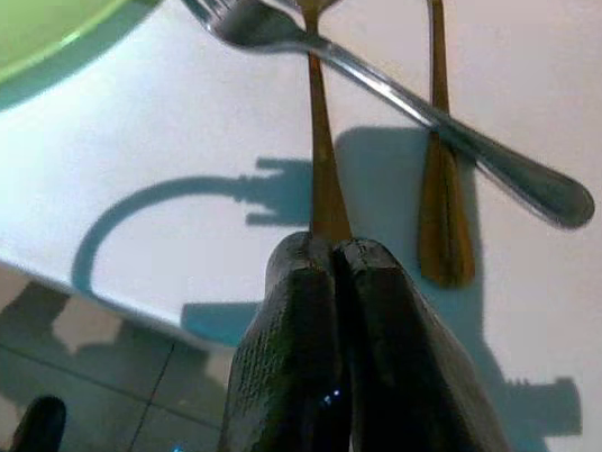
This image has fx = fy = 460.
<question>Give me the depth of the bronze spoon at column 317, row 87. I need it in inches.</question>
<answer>6</answer>
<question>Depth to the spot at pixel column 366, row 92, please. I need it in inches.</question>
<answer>6</answer>
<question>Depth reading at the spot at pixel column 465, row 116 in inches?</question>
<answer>6</answer>
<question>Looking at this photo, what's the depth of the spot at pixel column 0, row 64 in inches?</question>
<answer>6</answer>
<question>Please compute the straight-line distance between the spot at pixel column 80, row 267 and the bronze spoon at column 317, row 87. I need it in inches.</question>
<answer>4</answer>
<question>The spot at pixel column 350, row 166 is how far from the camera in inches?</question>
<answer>6</answer>
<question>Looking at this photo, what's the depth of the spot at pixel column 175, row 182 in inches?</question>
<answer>6</answer>
